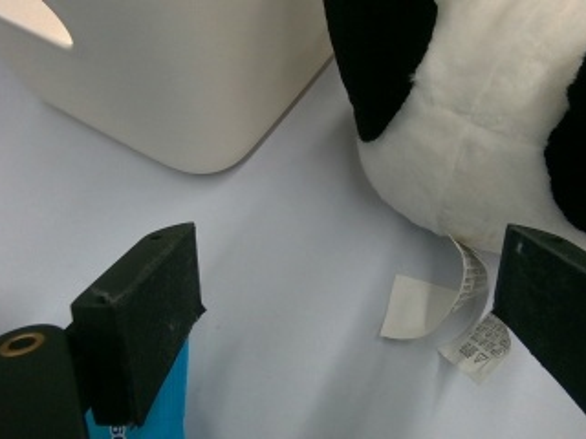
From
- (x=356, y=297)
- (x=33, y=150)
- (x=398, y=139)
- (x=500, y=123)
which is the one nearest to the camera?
(x=500, y=123)

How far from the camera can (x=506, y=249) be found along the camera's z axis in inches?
3.64

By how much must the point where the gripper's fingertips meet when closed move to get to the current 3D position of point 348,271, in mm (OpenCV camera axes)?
(13, 19, 91)

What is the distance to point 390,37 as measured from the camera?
14.6cm

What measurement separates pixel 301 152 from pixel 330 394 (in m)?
0.136

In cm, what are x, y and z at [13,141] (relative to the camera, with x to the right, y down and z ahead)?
(-17.5, -4.9, 25.7)

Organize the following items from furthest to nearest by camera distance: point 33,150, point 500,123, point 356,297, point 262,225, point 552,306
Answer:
point 33,150 → point 262,225 → point 356,297 → point 500,123 → point 552,306

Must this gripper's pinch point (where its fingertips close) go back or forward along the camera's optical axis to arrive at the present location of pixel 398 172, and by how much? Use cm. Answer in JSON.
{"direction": "forward", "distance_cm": 5.8}

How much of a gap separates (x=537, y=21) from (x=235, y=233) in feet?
0.533

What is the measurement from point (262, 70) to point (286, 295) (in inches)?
4.39

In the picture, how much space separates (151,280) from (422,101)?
0.394 feet

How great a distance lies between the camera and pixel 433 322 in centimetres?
18.8

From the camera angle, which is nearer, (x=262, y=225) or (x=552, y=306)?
(x=552, y=306)

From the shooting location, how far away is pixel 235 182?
0.234 metres

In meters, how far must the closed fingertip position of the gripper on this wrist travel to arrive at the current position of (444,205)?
0.069

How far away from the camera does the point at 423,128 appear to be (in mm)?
152

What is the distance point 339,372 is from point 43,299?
15.3 cm

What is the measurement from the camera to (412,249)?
0.207m

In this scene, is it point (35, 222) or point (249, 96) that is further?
point (35, 222)

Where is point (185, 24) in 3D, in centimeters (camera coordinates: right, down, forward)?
(-3.7, -6.8, 13.9)

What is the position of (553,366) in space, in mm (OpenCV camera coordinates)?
(53, 30, 77)

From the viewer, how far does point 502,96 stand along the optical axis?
133 mm

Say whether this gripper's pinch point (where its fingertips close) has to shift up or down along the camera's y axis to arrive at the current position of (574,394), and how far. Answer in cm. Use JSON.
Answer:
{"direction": "down", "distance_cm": 2.6}

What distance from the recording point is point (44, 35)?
0.179m

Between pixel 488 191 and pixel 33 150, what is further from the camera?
pixel 33 150

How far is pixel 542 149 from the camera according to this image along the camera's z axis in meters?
0.129

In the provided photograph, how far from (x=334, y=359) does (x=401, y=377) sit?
32 mm
